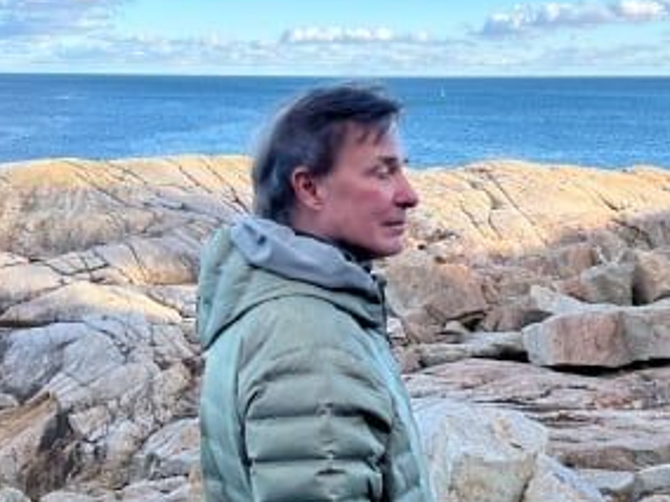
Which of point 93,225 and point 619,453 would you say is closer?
point 619,453

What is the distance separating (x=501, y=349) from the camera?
62.0 ft

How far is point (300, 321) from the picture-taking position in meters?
2.90

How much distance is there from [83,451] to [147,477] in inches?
81.6

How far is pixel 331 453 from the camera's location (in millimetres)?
2836

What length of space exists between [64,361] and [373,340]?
1811cm

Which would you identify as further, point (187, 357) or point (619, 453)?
point (187, 357)

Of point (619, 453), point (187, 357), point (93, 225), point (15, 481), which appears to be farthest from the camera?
point (93, 225)

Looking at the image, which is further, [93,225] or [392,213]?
[93,225]

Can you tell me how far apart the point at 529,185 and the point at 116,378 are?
17.4m

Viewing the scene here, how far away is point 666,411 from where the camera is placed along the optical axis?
14.7 m

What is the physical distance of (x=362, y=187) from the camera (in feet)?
10.6

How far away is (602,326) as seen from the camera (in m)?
17.1

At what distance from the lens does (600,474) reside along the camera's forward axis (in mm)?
11066

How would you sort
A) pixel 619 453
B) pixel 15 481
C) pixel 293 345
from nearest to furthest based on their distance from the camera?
pixel 293 345
pixel 619 453
pixel 15 481

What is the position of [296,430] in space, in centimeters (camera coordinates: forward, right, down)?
(283, -8, 38)

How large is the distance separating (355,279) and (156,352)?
1827 cm

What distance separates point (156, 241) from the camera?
91.9 feet

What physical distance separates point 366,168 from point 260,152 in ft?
0.88

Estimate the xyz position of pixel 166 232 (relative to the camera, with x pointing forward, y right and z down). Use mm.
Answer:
(28929, -3657, -408)

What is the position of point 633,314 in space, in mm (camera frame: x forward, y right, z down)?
(17256, 3875, 827)

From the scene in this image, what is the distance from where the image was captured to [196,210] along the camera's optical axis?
100 ft

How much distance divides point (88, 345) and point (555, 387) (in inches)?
319
